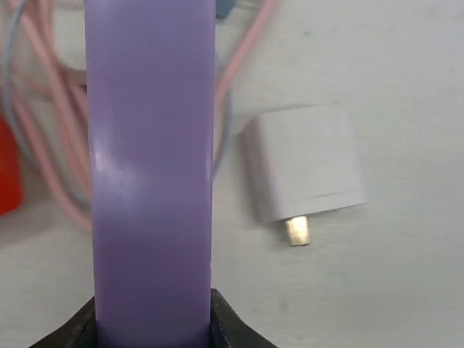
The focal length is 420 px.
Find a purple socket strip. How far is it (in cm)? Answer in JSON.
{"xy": [149, 18], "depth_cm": 9.5}
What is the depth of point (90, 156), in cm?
10.1
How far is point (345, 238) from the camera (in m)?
0.252
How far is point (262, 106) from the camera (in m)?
0.251
